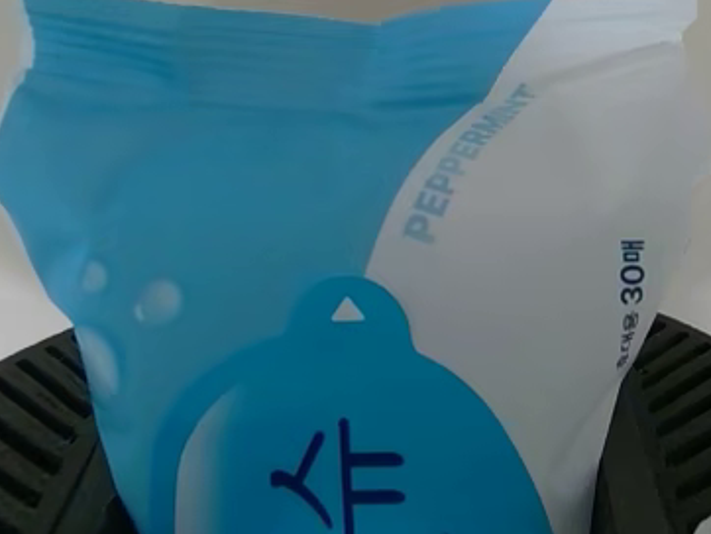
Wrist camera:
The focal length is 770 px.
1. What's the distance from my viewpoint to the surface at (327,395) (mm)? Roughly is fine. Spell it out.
Seventy-eight millimetres.
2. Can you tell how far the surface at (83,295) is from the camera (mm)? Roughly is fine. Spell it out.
Seventy-nine millimetres.
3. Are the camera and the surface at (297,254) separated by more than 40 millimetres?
Yes.
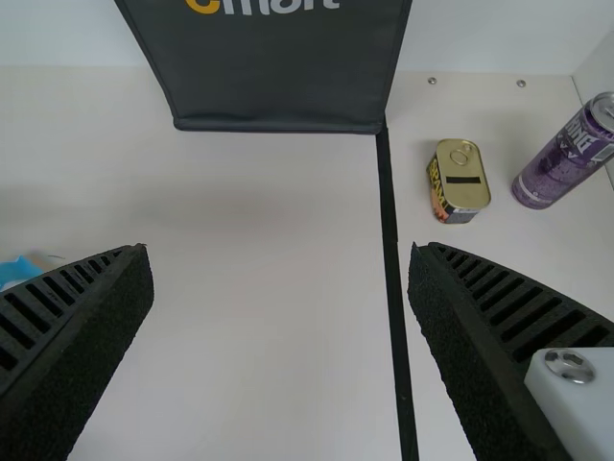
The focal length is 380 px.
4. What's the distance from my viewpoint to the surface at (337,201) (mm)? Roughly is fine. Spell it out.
Four hundred ninety-three millimetres.
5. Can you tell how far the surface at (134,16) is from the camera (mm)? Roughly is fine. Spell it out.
Three hundred eighty-six millimetres.
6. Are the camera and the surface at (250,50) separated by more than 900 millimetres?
No.
